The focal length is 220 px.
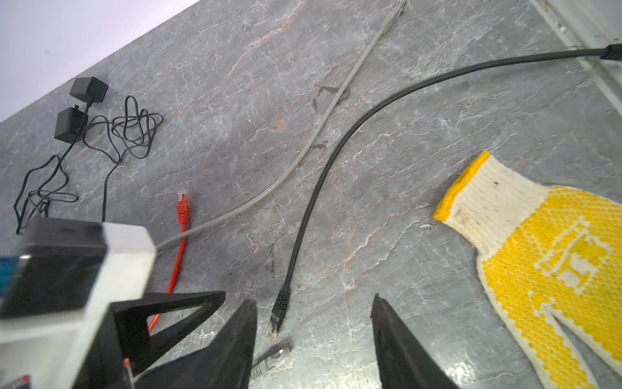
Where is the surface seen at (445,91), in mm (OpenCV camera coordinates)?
(143, -98, 238)

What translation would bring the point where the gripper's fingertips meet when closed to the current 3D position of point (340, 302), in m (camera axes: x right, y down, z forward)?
(0.027, 0.057, 0.123)

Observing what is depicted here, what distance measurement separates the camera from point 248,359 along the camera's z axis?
0.302ft

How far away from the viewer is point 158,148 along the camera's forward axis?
340 mm

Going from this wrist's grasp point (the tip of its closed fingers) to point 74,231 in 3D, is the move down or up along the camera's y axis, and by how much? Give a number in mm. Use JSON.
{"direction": "up", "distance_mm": 31}

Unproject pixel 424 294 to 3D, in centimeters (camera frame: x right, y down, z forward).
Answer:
(10.0, 9.1, 20.0)

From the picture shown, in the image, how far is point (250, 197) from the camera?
27.3 centimetres

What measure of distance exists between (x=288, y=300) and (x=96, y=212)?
346mm

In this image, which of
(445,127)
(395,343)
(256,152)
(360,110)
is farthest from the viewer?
(256,152)

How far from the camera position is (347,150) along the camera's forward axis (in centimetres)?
25.3

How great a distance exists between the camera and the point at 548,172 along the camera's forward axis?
195 millimetres

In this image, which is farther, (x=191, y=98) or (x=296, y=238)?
(x=191, y=98)

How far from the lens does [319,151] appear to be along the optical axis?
0.858 ft

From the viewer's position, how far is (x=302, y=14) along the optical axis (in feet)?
1.06

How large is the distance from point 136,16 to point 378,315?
602mm

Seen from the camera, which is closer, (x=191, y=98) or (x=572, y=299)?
(x=572, y=299)

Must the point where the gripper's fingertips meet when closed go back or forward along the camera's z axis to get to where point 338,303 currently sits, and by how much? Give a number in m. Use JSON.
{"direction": "forward", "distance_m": 0.123}

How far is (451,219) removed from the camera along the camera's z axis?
0.645 ft

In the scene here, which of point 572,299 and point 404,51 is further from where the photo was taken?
point 404,51

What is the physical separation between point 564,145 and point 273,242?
0.964 feet

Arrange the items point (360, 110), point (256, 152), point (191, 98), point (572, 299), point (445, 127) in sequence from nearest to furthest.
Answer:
point (572, 299), point (445, 127), point (360, 110), point (256, 152), point (191, 98)

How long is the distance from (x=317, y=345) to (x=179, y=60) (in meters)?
0.45

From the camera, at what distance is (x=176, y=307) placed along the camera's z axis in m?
0.18

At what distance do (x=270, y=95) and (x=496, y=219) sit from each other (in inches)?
11.25

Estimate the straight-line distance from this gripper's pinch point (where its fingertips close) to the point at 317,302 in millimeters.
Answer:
142

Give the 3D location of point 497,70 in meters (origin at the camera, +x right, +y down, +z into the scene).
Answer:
(0.192, -0.115, 0.229)

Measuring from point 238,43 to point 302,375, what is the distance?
0.42m
